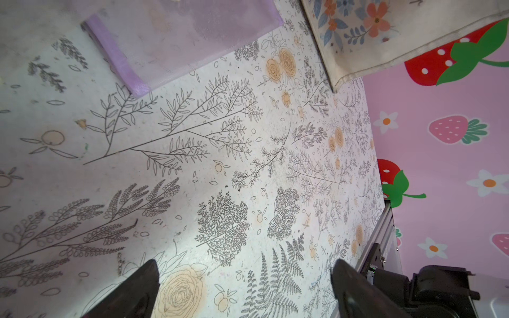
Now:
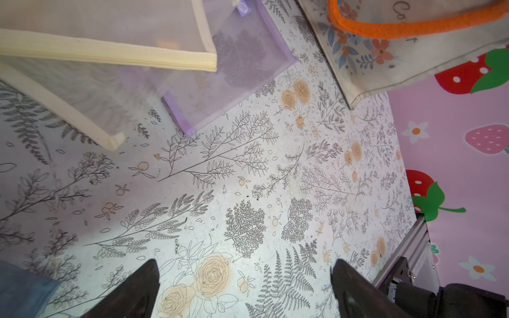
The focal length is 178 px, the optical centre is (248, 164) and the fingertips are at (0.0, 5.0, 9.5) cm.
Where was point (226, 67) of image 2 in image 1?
[195, 9]
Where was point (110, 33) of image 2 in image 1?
out of view
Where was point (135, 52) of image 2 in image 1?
out of view
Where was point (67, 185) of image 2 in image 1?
out of view
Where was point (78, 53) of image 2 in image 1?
out of view
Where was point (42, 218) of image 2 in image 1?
out of view
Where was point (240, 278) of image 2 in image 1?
[218, 294]
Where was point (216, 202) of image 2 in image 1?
[183, 195]
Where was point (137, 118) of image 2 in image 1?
[40, 56]
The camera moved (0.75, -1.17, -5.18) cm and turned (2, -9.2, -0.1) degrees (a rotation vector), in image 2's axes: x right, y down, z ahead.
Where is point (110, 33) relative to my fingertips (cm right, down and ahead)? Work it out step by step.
Same point in image 1: out of view, so can't triangulate
Estimated depth ~ 16.4 cm
Right of the camera ~ -12.7 cm
Down from the camera ~ -11.4 cm
Offset = (right, down, depth) - fingertips = (-12.7, -11.4, 16.4) - (0.0, 5.0, 9.5) = (-12.7, -16.4, 6.9) cm
Between the fingers? no
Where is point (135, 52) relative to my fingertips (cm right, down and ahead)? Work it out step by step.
Same point in image 1: out of view, so can't triangulate
Estimated depth ~ 15.3 cm
Right of the camera ~ -9.7 cm
Down from the camera ~ -9.0 cm
Offset = (right, down, depth) - fingertips = (-9.7, -9.0, 15.3) - (0.0, 5.0, 9.5) = (-9.7, -14.0, 5.8) cm
Between the fingers? no
